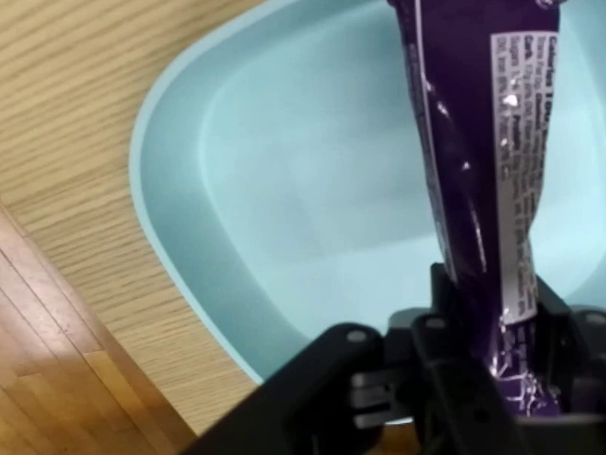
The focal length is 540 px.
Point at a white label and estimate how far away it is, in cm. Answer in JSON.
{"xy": [522, 49], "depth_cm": 11.3}
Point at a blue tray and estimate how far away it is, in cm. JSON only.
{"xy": [279, 184], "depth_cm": 21.3}
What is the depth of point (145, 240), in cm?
22.8
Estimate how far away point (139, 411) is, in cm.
138.9
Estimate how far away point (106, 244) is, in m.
0.228
